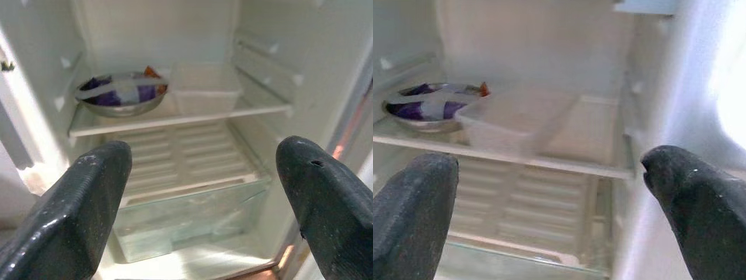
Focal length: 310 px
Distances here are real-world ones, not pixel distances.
The direct distance between the spot at 405,65 and the spot at 444,173 works out to 478 mm.
The depth gap between the spot at 400,268 and the farther spot at 499,133 is 313 mm.
Comparing the spot at 405,65 with the spot at 444,173, the nearer to the camera is the spot at 444,173.
The depth at the spot at 410,57 is 501 mm.
Looking through the camera, the spot at 458,234 is about 470 mm away.
The distance from the camera to the spot at 433,168 is 80 mm.
